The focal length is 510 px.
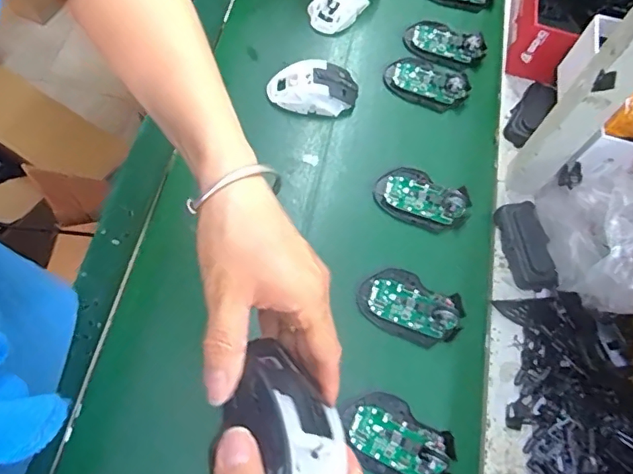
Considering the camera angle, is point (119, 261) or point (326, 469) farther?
point (119, 261)

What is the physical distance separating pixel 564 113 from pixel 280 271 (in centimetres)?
41.1

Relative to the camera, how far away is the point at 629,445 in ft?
1.68

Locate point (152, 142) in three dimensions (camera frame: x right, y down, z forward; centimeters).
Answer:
(-20.3, -11.7, 62.9)

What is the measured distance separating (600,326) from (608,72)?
0.27 meters

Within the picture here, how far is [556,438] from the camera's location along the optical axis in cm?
51.9

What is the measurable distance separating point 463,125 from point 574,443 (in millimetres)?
410

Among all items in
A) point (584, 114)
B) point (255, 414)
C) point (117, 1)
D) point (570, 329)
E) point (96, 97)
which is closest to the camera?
point (255, 414)

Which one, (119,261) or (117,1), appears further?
(119,261)

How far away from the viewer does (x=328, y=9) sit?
726mm

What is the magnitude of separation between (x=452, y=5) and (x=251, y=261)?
68.3 cm

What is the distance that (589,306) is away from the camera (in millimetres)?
560

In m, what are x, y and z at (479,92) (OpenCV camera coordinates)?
(0.228, -0.202, 0.712)

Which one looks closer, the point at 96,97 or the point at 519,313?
the point at 519,313

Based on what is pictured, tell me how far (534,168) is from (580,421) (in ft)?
0.92

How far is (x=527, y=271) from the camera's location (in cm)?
59.1

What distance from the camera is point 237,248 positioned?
25.6 cm

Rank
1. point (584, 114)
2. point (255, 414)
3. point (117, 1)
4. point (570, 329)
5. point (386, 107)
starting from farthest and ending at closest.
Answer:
point (386, 107), point (570, 329), point (584, 114), point (117, 1), point (255, 414)

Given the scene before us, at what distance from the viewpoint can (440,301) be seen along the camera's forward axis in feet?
1.85

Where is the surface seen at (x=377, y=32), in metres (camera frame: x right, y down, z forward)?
(0.090, -0.300, 0.746)

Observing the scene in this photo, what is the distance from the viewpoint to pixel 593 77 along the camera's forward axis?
47.5cm

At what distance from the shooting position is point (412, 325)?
0.56 meters

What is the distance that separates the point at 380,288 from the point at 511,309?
151mm
